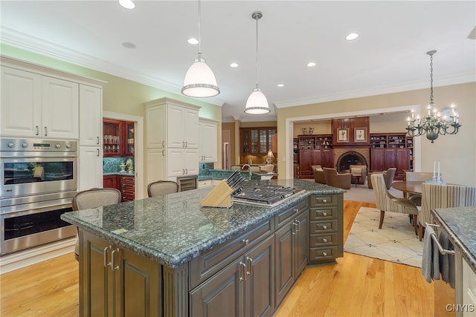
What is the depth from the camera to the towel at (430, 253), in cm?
129.0
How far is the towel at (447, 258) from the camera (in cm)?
128.5
